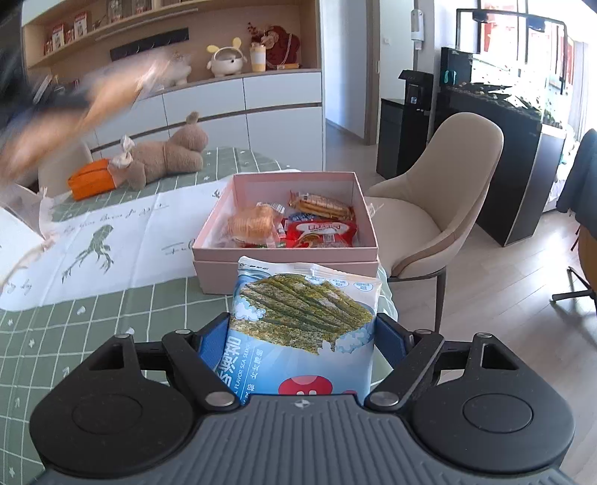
Where in the image do you see a beige chair, and how far from the camera (in mm)?
[440, 209], 935mm
Point to the pink box.
[216, 275]
If you measured from the camera, would pixel [381, 131] or pixel [331, 168] be closer?
Pixel [381, 131]
Give a pixel on the orange bag, and its distance along the optical axis in mm.
[90, 183], 556mm
Give a pixel on a white printed cloth, and its distance along the optical axis in mm.
[112, 239], 420mm
Tell me how far into the scene pixel [388, 60] sits, measured from the camera. A rough figure will do.
2439mm
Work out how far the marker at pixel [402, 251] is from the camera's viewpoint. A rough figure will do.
Not visible
